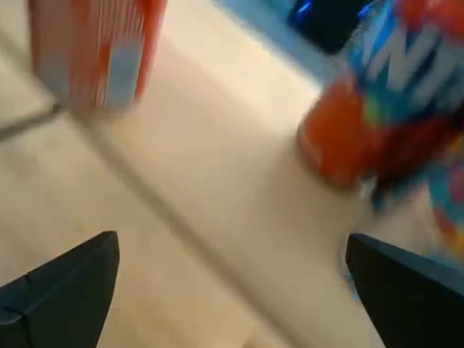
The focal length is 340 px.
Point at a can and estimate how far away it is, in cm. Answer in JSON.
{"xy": [438, 48], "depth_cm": 14.6}
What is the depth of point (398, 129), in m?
0.177
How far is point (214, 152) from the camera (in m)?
0.206
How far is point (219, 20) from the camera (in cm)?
30.1
